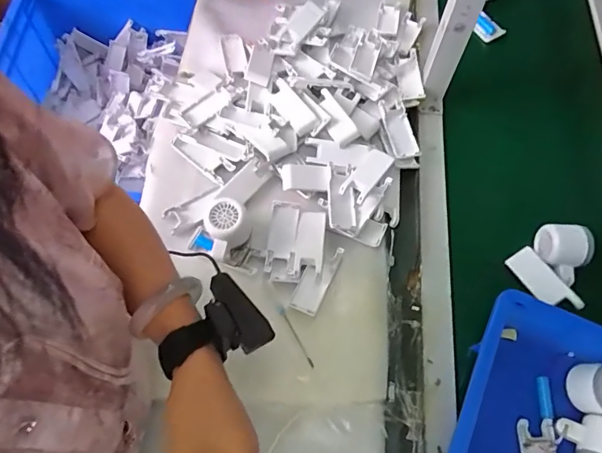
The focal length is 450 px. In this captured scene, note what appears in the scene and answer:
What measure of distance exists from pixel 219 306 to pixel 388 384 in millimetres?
277

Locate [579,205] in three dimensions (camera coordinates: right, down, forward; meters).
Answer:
(0.424, -0.032, 0.695)

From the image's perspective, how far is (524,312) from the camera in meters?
0.553

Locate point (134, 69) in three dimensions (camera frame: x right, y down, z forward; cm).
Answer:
(-36.9, -34.8, 100.8)

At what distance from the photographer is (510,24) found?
0.827 metres

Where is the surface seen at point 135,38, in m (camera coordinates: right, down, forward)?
(-0.363, -0.411, 0.997)

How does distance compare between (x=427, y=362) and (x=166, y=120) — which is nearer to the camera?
(x=427, y=362)

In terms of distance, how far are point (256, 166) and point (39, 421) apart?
45.1 centimetres

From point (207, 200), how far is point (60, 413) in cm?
40.1

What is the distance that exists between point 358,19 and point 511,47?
11.90 inches

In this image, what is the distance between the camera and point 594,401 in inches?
21.20

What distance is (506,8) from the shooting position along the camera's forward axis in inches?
33.14

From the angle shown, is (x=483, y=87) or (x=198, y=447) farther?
(x=483, y=87)

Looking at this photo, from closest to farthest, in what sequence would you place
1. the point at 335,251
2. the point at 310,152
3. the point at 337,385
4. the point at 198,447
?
1. the point at 198,447
2. the point at 337,385
3. the point at 335,251
4. the point at 310,152

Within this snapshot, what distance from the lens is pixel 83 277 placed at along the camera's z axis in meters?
0.312

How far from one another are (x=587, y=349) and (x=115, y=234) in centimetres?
56.0

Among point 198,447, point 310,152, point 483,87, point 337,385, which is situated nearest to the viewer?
point 198,447

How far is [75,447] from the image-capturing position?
11.72 inches

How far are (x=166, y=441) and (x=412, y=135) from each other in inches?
21.42

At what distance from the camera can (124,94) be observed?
3.161 ft

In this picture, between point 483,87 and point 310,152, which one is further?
point 483,87

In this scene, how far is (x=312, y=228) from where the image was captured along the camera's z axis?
638 mm

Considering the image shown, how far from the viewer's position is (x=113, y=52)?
1.002m
